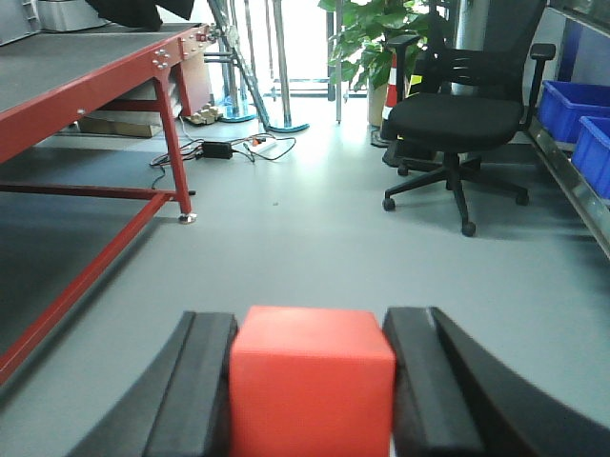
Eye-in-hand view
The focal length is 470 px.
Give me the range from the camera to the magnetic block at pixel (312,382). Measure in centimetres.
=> It's roughly 8.5 cm from the lens.
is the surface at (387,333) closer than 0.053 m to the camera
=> no
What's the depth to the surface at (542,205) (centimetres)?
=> Approximately 205.0 cm.
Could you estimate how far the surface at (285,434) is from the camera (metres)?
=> Around 0.087 m.
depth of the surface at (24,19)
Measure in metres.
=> 2.014 m.
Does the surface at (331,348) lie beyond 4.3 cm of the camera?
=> yes
